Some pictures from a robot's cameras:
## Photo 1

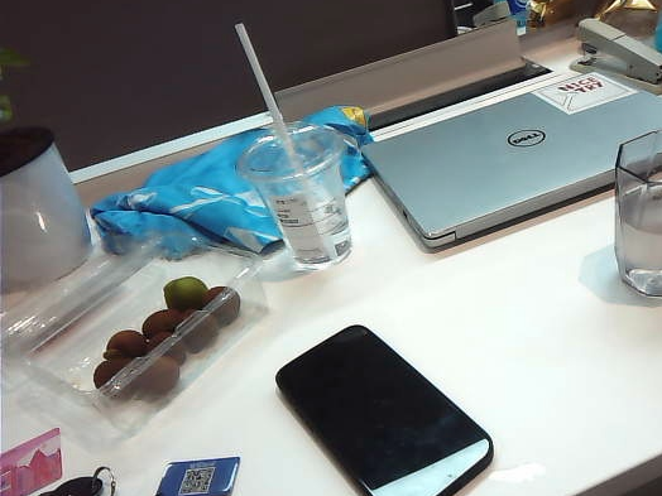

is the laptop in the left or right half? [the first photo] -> right
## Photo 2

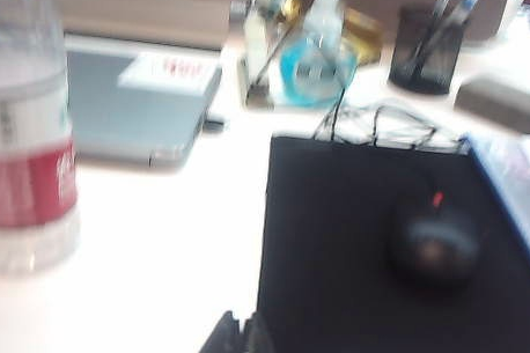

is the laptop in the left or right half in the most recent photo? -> left
